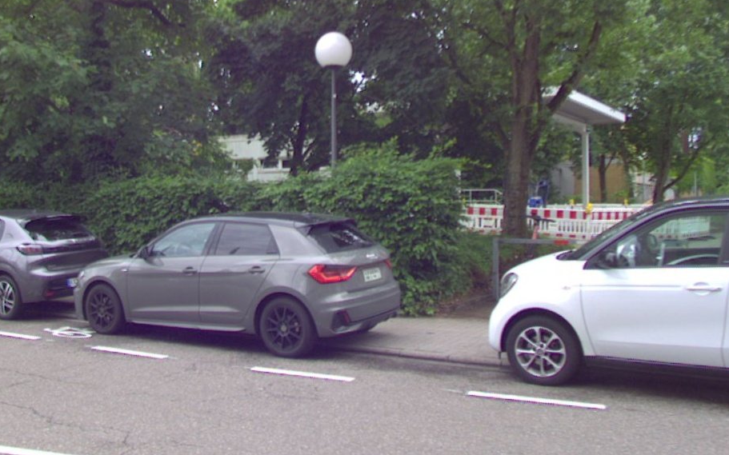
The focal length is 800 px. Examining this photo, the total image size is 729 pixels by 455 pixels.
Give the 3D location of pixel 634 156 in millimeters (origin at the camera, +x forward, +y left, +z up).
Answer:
(51532, -15925, 4245)

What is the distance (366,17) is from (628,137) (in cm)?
3859

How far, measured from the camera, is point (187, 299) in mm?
8399

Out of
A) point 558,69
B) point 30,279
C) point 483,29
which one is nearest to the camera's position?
point 30,279

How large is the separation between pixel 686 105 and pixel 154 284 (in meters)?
37.0

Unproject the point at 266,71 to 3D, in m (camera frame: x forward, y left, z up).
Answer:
(15.96, 2.00, 3.06)

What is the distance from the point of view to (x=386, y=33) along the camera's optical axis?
544 inches

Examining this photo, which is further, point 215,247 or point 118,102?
point 118,102

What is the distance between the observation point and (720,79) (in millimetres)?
41300

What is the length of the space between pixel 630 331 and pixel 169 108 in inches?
396

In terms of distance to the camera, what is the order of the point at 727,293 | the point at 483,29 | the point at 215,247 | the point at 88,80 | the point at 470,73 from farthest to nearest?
the point at 483,29 → the point at 470,73 → the point at 88,80 → the point at 215,247 → the point at 727,293

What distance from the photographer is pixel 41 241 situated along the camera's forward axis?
33.2 feet

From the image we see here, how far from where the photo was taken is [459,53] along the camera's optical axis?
14345mm

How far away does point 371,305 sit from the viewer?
8.08m

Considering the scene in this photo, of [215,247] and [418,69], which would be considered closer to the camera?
[215,247]

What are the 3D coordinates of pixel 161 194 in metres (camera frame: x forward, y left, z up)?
(12.62, 3.31, 0.51)

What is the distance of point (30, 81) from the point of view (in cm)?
1299

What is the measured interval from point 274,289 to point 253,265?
0.33 meters

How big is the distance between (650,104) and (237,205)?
113 ft

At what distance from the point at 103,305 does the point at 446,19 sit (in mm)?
9871

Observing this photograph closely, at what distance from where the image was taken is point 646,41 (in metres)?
16.2

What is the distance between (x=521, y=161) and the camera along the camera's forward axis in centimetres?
1443

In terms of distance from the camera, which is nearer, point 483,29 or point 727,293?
point 727,293
